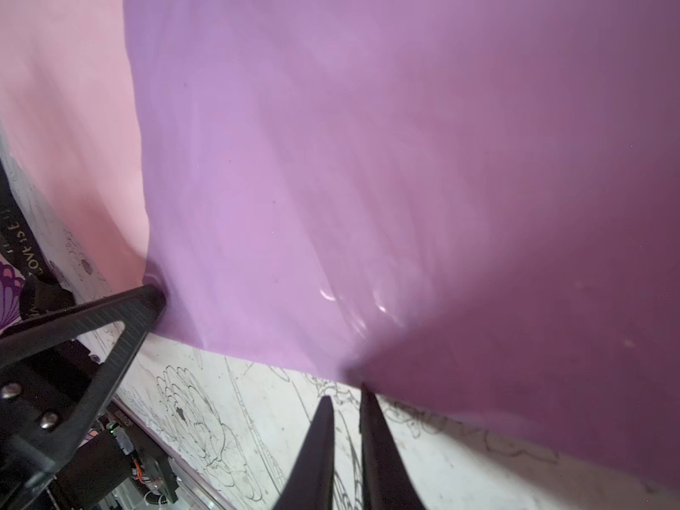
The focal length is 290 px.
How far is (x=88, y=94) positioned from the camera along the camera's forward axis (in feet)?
0.439

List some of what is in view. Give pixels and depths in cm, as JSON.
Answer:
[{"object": "long black ribbon", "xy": [12, 230], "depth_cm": 35.8}]

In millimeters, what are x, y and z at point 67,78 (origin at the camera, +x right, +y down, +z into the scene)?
(-134, -81, 142)

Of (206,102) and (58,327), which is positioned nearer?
(206,102)

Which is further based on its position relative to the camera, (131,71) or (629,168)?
(131,71)

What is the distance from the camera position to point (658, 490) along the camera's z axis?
0.203 ft

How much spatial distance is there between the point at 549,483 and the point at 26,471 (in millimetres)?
214

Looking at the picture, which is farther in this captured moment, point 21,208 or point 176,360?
point 21,208

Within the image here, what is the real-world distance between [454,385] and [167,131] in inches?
4.73

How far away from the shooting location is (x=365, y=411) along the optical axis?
8.5cm

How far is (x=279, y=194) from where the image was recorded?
78 millimetres

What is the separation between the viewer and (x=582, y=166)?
49mm

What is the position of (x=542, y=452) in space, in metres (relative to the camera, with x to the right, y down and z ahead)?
(0.053, 0.048, 0.074)

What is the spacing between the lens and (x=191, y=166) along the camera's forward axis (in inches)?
3.83

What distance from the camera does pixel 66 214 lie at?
23.9cm

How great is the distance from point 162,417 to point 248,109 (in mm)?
316

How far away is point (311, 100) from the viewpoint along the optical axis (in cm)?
6.3

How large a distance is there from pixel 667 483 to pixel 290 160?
0.349 ft
